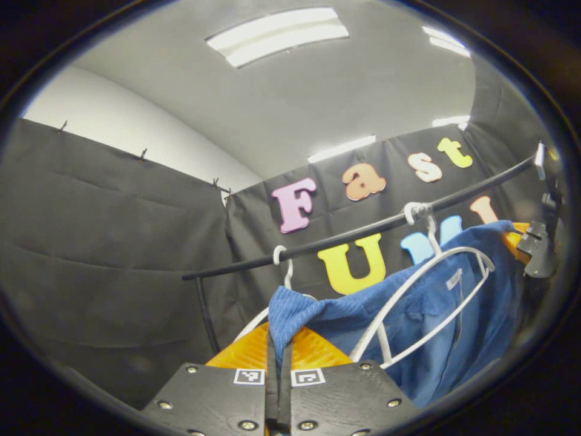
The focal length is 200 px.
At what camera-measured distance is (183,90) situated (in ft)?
4.447

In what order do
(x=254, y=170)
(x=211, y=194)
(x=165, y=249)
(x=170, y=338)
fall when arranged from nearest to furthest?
(x=170, y=338)
(x=165, y=249)
(x=211, y=194)
(x=254, y=170)

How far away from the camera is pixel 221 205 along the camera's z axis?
129.4cm

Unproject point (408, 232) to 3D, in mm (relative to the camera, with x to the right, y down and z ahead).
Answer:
(568, 78, 806)

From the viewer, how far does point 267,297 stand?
0.890 m

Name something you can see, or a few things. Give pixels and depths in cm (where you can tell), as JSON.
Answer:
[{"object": "black rail", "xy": [363, 230], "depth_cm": 26.1}, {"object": "upright post", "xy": [206, 315], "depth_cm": 34.1}, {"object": "blue corduroy garment", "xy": [436, 315]}]

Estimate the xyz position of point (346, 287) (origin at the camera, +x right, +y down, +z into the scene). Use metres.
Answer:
(0.259, 0.359, 0.804)

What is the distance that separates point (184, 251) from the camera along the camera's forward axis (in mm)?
850

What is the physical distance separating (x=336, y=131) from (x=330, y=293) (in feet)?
7.825

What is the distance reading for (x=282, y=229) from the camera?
42.49 inches

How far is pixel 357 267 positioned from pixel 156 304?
904 mm

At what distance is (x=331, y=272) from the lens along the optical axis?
0.862 metres

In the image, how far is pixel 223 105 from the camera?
172.9 cm

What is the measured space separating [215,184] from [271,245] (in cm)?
71.7

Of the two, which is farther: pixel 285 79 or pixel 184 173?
pixel 285 79

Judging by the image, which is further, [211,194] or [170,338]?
[211,194]

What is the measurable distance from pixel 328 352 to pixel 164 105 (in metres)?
2.484

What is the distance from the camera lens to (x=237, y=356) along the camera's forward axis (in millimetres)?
76
